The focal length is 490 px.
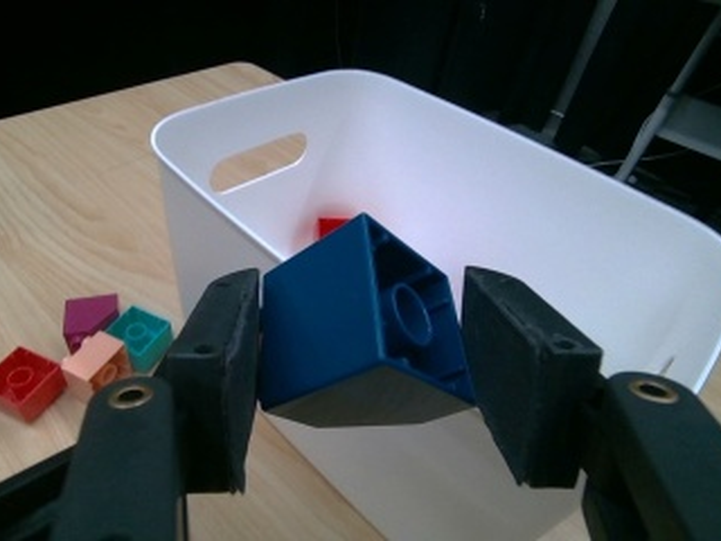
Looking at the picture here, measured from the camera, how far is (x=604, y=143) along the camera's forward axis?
6.961 feet

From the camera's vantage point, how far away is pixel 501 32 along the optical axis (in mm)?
1831

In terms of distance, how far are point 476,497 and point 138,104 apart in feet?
1.841

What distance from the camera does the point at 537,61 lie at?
82.96 inches

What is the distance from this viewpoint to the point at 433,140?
13.09 inches

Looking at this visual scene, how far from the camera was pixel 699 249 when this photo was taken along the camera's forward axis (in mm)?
254

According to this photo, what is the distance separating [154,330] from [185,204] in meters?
0.126

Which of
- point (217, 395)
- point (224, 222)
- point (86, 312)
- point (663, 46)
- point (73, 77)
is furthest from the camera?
point (663, 46)

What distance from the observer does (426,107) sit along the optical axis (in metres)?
0.325

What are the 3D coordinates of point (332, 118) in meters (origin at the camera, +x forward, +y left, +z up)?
(0.348, 0.021, 0.108)

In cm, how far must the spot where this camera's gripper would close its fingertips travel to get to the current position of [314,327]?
2.5

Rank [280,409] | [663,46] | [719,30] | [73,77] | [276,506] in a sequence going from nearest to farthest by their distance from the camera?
[280,409] → [276,506] → [73,77] → [719,30] → [663,46]

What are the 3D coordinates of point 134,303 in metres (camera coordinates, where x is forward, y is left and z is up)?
(0.343, 0.165, -0.024)

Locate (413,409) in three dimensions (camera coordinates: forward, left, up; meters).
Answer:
(0.100, -0.010, -0.028)

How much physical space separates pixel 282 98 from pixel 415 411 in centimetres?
25.4

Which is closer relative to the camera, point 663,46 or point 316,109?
point 316,109

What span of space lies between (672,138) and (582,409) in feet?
6.716

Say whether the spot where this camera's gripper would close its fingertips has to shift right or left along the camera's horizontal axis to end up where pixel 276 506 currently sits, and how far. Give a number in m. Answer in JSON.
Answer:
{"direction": "left", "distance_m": 0.046}

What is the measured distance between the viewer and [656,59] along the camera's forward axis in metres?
1.856

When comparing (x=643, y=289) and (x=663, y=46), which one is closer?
(x=643, y=289)

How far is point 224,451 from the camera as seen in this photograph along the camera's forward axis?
70mm

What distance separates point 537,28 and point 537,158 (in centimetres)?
203.6

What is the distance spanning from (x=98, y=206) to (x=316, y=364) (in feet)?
1.328

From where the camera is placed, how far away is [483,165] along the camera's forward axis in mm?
318

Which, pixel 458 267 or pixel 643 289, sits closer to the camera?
pixel 643 289

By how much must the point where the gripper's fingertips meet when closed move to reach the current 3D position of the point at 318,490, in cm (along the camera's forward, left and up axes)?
(15.9, 2.3, -11.6)

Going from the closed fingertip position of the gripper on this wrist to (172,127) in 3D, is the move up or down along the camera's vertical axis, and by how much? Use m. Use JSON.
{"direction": "up", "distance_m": 0.082}
